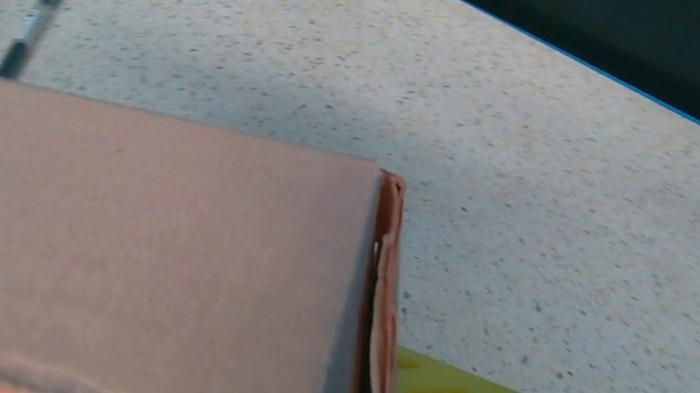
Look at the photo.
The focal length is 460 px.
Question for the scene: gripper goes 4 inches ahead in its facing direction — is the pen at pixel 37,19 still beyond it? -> Yes
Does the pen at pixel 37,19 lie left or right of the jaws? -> Left
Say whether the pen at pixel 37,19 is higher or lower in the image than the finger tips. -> Higher
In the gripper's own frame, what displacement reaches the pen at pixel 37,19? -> Left 8.0 inches, up 1.8 inches, forward 9.8 inches
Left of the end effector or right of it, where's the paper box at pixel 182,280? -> Left
